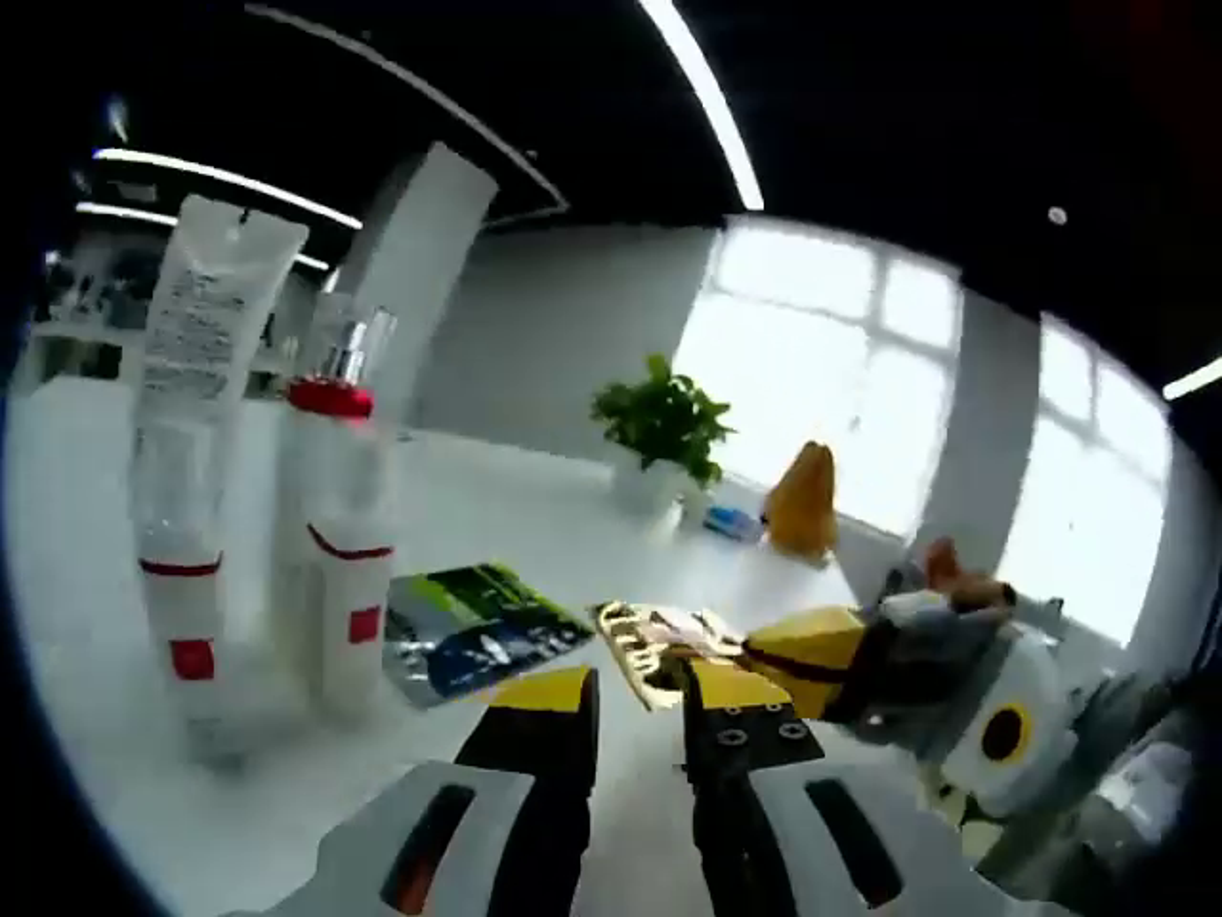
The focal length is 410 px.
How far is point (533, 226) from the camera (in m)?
3.063
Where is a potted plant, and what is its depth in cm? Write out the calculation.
Location: (663, 419)
Edge pixels: (638, 383), (690, 487)
Size in pixels = sqrt((690 - 638)^2 + (487 - 383)^2) = 116 px
Physical size ≈ 29.0 cm
Distance = focal length * physical size / size in pixels = 410 * 29.0 / 116 = 102.5 cm
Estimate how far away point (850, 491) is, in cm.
210.8
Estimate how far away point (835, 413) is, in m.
2.161
